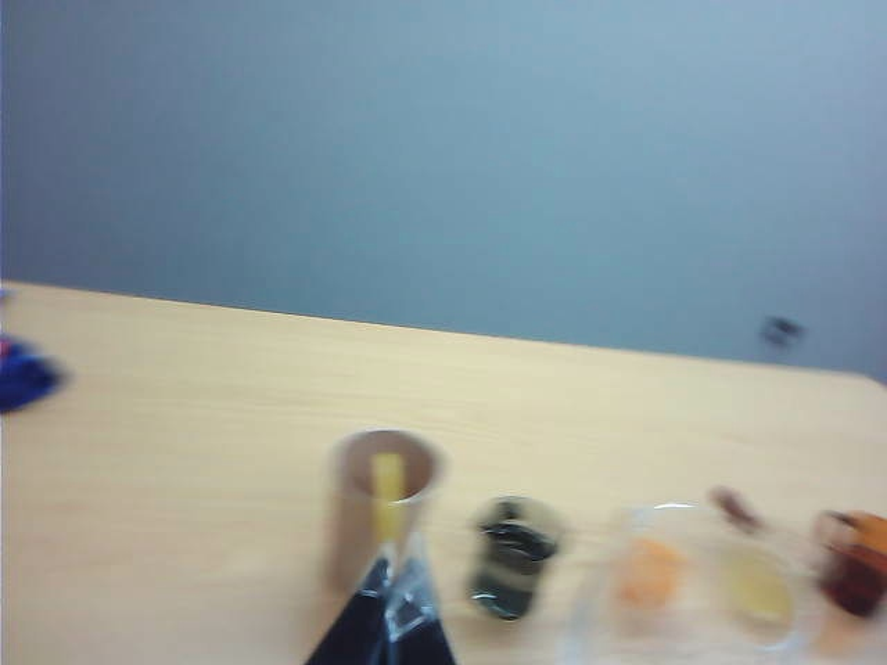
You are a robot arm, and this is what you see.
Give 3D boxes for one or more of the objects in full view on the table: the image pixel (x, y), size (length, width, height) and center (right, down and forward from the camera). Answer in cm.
- small black object: [520, 535]; [5.7, 5.2, 5.5]; [4.6, 15.9, 43.7] cm

